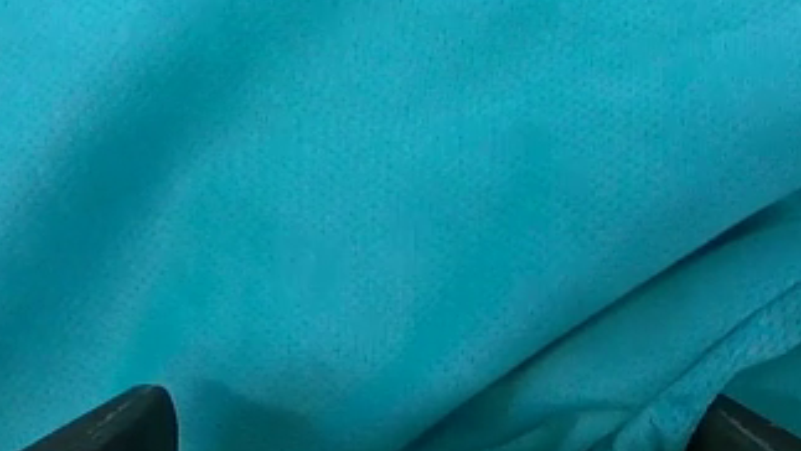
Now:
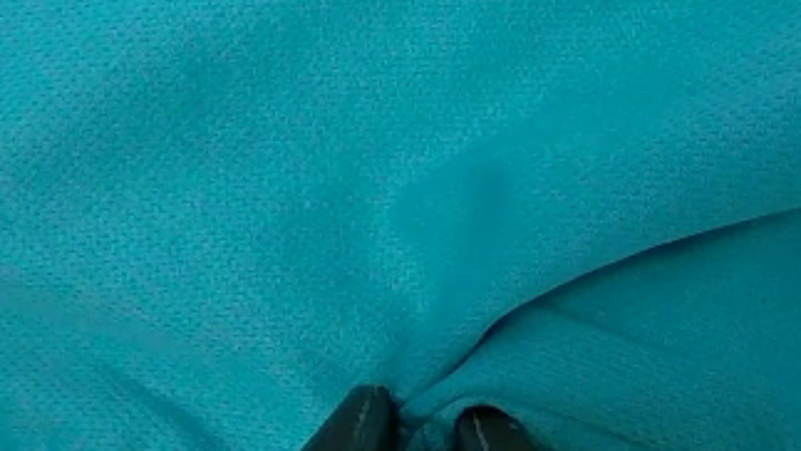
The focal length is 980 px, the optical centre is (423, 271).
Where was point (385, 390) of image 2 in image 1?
moved
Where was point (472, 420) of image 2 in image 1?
on the gripper
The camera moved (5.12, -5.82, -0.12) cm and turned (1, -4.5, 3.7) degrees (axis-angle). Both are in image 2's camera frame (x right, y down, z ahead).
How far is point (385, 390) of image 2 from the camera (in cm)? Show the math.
Match in image 1: it moved, so can't triangulate
Depth: about 14.1 cm
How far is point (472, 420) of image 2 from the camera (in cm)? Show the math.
Match in image 1: it moves with the camera, so can't triangulate
Depth: about 12.5 cm
